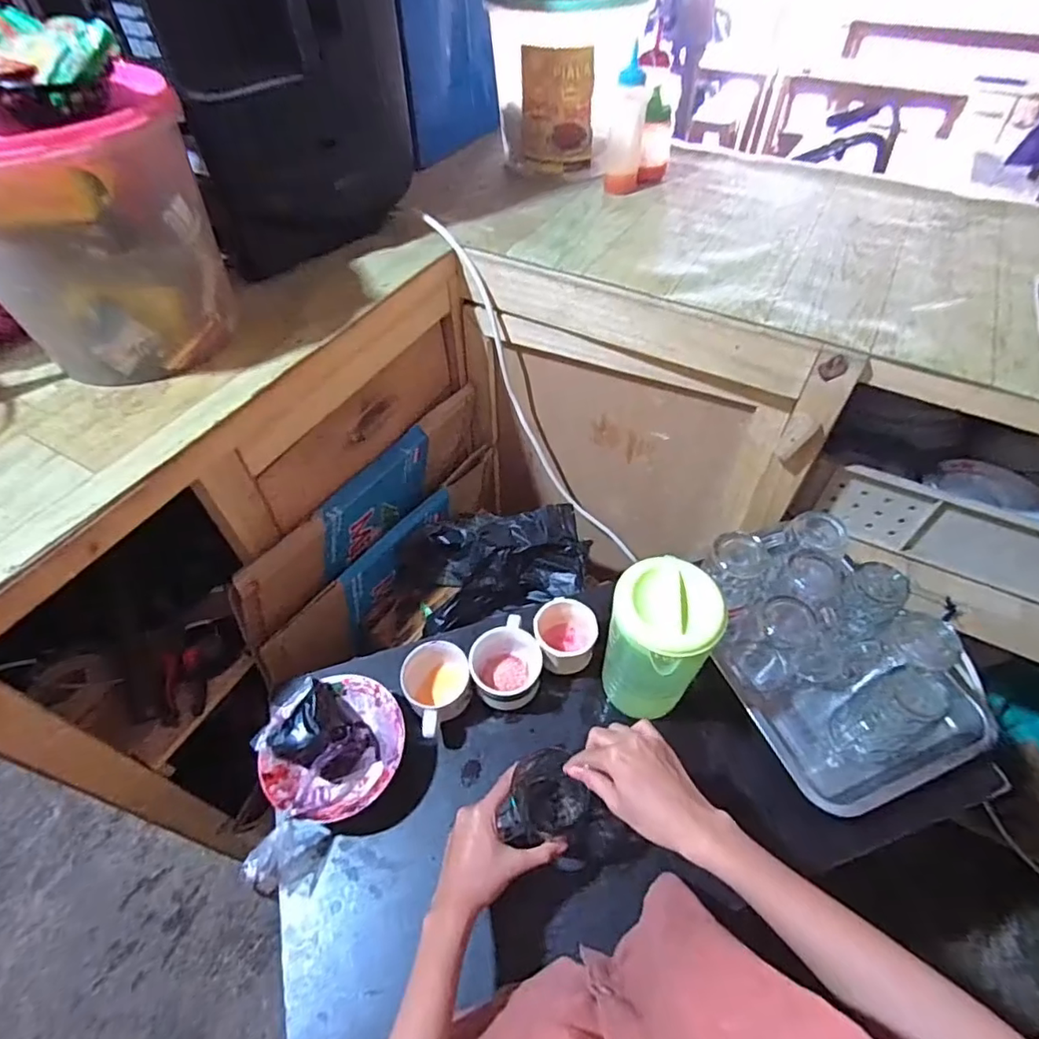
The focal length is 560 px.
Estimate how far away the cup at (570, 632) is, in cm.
71.0
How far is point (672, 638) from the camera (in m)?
0.58
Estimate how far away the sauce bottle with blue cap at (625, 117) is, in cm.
88.3
